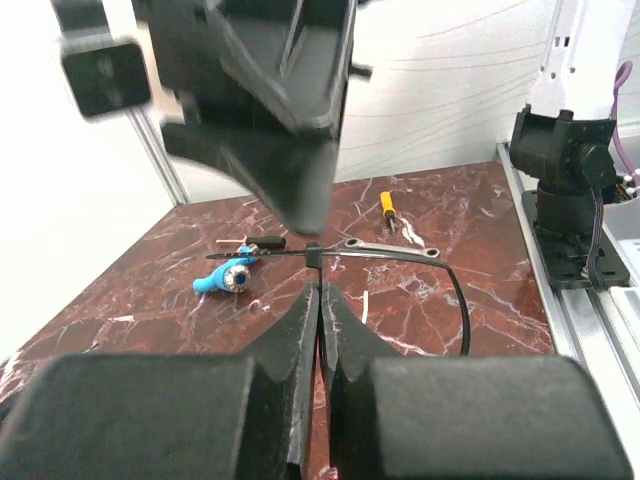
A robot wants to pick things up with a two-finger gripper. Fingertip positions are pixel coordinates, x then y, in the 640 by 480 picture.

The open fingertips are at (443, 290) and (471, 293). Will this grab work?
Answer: Yes

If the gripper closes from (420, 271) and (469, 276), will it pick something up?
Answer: No

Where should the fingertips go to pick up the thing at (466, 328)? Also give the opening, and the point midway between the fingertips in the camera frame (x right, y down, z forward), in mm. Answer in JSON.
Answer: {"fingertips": [[413, 281], [432, 256]], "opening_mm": 51, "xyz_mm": [122, 33, 470]}

